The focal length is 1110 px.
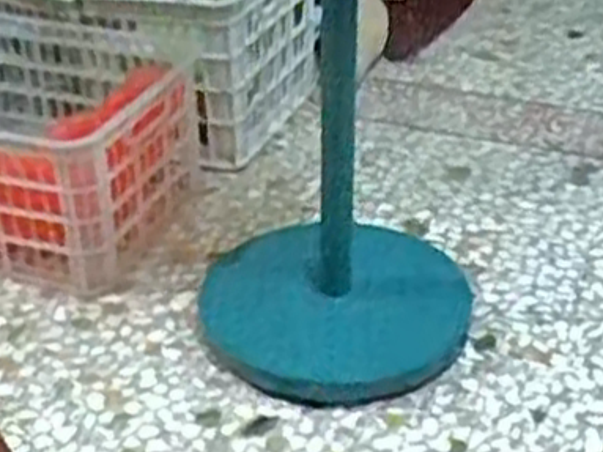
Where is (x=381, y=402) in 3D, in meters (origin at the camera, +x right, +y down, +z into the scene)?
(0.089, 0.195, 1.229)

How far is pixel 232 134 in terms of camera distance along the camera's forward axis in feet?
5.542

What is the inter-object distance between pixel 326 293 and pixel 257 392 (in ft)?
0.501

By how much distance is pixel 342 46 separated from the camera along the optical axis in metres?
1.162

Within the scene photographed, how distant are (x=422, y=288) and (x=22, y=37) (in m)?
0.751

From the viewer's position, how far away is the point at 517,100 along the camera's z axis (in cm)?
191.6

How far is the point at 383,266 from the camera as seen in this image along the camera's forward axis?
135.7cm

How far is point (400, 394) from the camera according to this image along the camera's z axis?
4.067ft

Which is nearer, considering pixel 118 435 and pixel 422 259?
pixel 118 435

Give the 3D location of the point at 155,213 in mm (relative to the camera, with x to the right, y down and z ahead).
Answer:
(-202, -18, 1536)

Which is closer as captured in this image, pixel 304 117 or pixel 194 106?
pixel 194 106

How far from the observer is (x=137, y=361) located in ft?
4.279

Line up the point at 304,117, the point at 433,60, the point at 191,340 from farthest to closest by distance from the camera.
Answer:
the point at 433,60 > the point at 304,117 > the point at 191,340

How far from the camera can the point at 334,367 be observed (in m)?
1.254

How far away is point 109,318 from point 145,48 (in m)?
0.444

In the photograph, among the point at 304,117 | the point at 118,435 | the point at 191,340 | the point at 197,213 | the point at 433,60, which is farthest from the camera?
the point at 433,60

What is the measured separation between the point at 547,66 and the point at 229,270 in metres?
0.922

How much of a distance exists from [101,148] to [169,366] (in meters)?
0.273

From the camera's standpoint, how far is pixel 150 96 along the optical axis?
1.468 meters

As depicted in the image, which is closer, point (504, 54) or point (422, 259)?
point (422, 259)

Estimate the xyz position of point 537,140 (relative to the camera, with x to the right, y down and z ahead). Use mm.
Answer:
(381, -137, 1769)

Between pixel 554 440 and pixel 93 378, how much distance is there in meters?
0.518

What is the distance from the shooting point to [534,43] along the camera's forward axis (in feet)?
6.948
